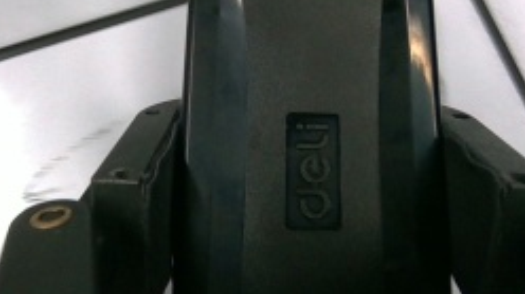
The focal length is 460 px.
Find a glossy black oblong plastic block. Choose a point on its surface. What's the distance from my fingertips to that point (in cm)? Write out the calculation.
Where the fingertips would meet: pixel (289, 126), depth ~ 11.2 cm
Glossy black oblong plastic block: pixel (312, 273), depth ~ 7.2 cm
Forward = object depth - fingertip depth = 7.2 - 11.2 = -4.0 cm
Right of the fingertips ~ 0.0 cm
Down from the fingertips ~ 2.1 cm
Straight-line distance = sqrt(forward**2 + right**2 + down**2) = sqrt((-4.0)**2 + 0.0**2 + 2.1**2) = 4.5 cm
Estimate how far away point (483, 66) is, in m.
0.128
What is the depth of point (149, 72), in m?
0.116
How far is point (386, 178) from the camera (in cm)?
7.5
